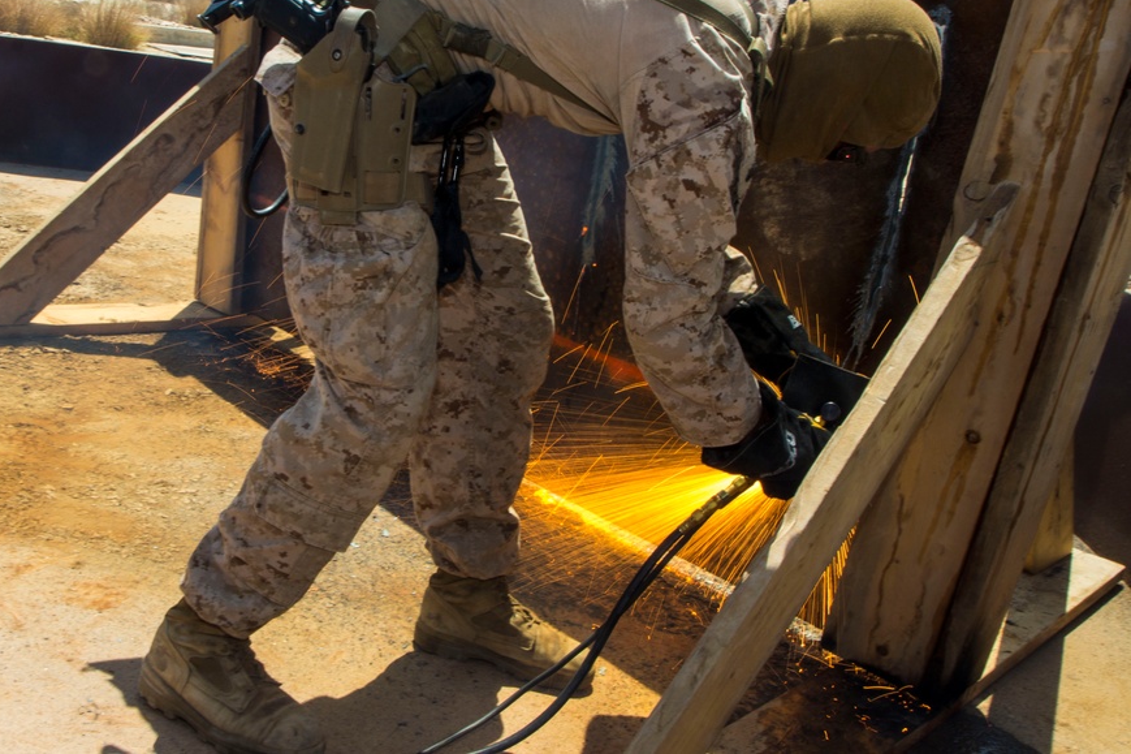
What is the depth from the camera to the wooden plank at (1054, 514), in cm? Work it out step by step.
Edges: (1072, 437), (1023, 571)
Physical span across the line of sight ≈ 39.3 cm
Span in pixels = √((1072 - 1023)² + (571 - 437)²) = 143 px
Focal length ≈ 1110 px
Distance = focal length · physical span / span in pixels = 1110 · 39.3 / 143 = 305.1 cm
